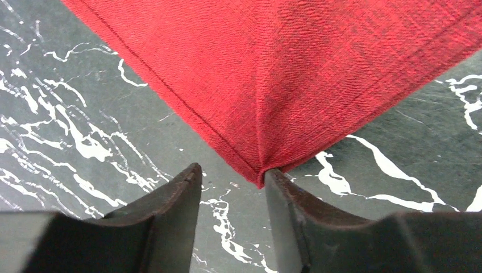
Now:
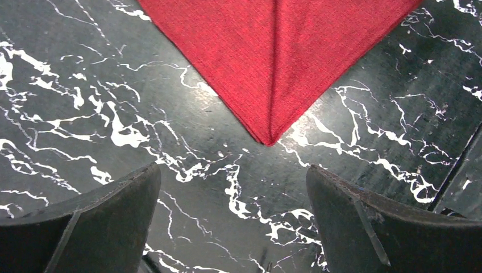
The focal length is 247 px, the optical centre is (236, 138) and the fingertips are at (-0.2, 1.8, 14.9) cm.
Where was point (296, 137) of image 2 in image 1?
[327, 178]
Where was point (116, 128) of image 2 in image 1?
[77, 137]
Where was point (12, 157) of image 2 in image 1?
[17, 156]
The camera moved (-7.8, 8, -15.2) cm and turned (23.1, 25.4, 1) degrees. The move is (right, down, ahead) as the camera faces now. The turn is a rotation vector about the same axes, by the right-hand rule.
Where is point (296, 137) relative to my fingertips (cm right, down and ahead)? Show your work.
Same point in image 1: (327, 178)
Lens distortion: small
Without the rotation = (327, 178) rotated by (-23.1, -25.4, -1) degrees = (219, 288)
Disparity in y = 288 - 137 = 151 px
Pixels from centre = 288 - 138 = 150 px
Depth = (focal length × move down - pixels from centre × move ahead) / disparity = (247 × 8 - 150 × (-15.2)) / 151 = (1976 - (-2280)) / 151 = 4256 / 151 = 28.2 cm
Right of the camera = (x - centre x) × depth / focal length = (296 - 236) × 28.2 / 247 = 6.9 cm
Down from the camera = (y - centre y) × depth / focal length = (137 - 138) × 28.2 / 247 = -0.1 cm
Offset = (right, down, depth) - fingertips = (6.9, -0.1, 28.2) - (-0.2, 1.8, 14.9) = (7.1, -1.9, 13.3) cm
Between the fingers? no
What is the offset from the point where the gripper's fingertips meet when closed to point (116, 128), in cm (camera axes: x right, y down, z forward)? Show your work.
Same point in image 1: (77, 137)
Lens distortion: small
Without the rotation = (77, 137) rotated by (-23.1, -25.4, -1) degrees = (-206, 286)
Disparity in x = -206 - 116 = -322 px
Pixels from centre = -206 - 236 = -442 px
Depth = (focal length × move right - pixels from centre × move ahead) / disparity = (247 × (-7.8) - (-442) × (-15.2)) / (-322) = (-1926.6 - 6718.4) / (-322) = -8645 / (-322) = 26.8 cm
Right of the camera ≈ -13.2 cm
Down from the camera ≈ -1.2 cm
Offset = (right, down, depth) - fingertips = (-13.2, -1.2, 26.8) - (-0.2, 1.8, 14.9) = (-13.0, -3.0, 11.9) cm
Between the fingers? no
